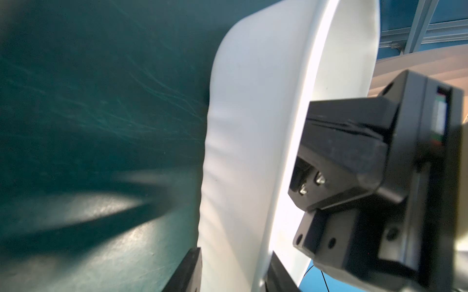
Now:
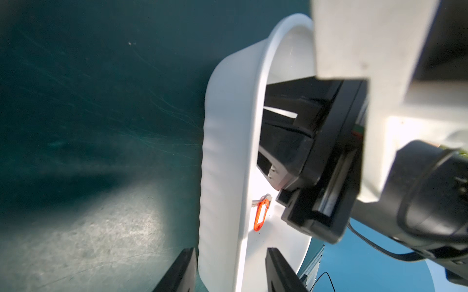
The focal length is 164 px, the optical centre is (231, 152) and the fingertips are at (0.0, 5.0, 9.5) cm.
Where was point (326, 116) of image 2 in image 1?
[398, 117]
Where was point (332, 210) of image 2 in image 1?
[420, 263]
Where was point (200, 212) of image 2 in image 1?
[200, 222]
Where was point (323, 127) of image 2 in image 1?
[397, 130]
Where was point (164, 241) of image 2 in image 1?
[151, 261]
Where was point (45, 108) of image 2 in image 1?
out of view
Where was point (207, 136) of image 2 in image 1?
[212, 129]
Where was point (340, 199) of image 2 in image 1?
[430, 244]
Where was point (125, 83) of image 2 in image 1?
[86, 42]
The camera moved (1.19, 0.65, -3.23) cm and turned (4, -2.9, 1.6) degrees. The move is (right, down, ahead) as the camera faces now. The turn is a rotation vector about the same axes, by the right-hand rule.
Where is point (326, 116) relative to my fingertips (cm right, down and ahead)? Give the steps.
Same point in image 1: (398, 117)
Lens distortion: small
Corrected for the turn = (398, 117) rotated by (-4, 2.9, -1.6) degrees = (412, 122)
Disparity in x = 412 - 326 = 86 px
Pixels from centre = 412 - 231 = 181 px
Depth = (focal length × move right - pixels from centre × move ahead) / disparity = (164 × 1.19 - 181 × (-3.23)) / 86 = (195.16 - (-584.63)) / 86 = 779.79 / 86 = 9.1 cm
Right of the camera = (x - centre x) × depth / focal length = (326 - 231) × 9.1 / 164 = 5.3 cm
Down from the camera = (y - centre y) × depth / focal length = (116 - 152) × 9.1 / 164 = -2.0 cm
From the fingertips = (right, down, depth) - fingertips = (5.3, -2.0, 9.1) - (0.0, 5.0, 9.5) = (5.3, -7.0, -0.4) cm
Would the fingertips close on that exact spot? no
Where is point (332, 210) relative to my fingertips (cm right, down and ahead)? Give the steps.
Same point in image 1: (420, 263)
Lens distortion: small
Corrected for the turn = (420, 263) rotated by (-4, 2.9, -1.6) degrees = (455, 283)
Disparity in x = 455 - 332 = 123 px
Pixels from centre = 455 - 231 = 224 px
Depth = (focal length × move right - pixels from centre × move ahead) / disparity = (164 × 1.19 - 224 × (-3.23)) / 123 = (195.16 - (-723.52)) / 123 = 918.68 / 123 = 7.5 cm
Right of the camera = (x - centre x) × depth / focal length = (332 - 231) × 7.5 / 164 = 4.6 cm
Down from the camera = (y - centre y) × depth / focal length = (210 - 152) × 7.5 / 164 = 2.7 cm
From the fingertips = (right, down, depth) - fingertips = (4.6, 2.7, 7.5) - (0.0, 5.0, 9.5) = (4.6, -2.3, -2.0) cm
Would the fingertips close on that exact spot? no
